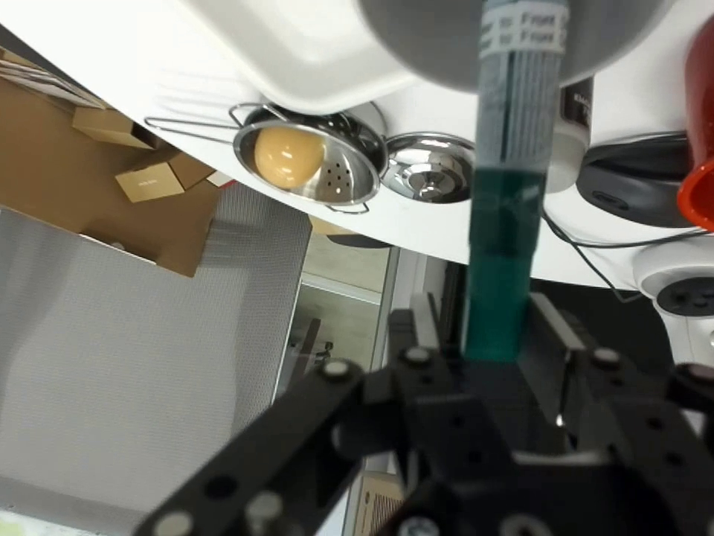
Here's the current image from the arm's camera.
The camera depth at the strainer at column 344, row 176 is 37.8 cm.
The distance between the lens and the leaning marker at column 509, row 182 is 13.6 cm.
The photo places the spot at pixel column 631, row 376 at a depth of 12.0 cm.
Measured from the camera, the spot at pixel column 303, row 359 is 362.1 cm away.
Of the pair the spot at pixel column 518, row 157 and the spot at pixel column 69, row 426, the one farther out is the spot at pixel column 69, row 426.
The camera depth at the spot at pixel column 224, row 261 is 81.4 cm.
